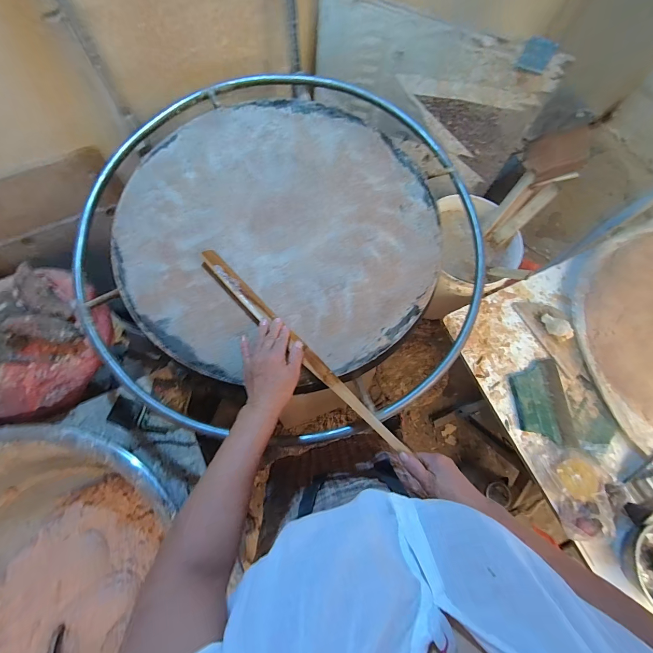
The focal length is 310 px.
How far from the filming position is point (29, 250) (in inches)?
37.57

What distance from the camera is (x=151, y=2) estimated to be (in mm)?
652

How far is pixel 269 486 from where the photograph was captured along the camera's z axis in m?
0.73

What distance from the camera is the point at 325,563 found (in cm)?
25.1

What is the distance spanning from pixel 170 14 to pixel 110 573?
115.2 cm

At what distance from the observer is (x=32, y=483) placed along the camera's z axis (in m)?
0.64

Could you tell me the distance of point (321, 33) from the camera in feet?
2.64

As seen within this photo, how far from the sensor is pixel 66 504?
0.63 meters

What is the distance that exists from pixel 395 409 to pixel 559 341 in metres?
0.51

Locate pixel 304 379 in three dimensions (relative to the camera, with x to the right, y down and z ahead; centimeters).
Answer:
(-3.8, 9.1, 54.2)

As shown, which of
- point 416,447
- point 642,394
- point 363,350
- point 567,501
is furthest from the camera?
point 416,447

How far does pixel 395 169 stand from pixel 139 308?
58.5cm

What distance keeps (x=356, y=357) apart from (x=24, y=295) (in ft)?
2.40

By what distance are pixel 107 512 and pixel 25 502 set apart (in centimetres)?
17.4

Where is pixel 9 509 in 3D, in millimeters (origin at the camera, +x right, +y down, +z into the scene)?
(-635, 367, 629)

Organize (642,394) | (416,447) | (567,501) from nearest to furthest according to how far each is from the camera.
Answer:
(567,501), (642,394), (416,447)

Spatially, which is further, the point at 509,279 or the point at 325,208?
the point at 509,279

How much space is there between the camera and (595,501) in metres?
0.60

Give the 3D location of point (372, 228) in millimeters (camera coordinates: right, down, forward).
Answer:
(93, -196, 629)

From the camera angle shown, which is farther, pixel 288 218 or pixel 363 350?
pixel 288 218

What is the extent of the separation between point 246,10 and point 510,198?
78.7 cm

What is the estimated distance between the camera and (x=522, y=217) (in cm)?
87.1

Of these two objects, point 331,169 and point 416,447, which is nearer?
point 331,169
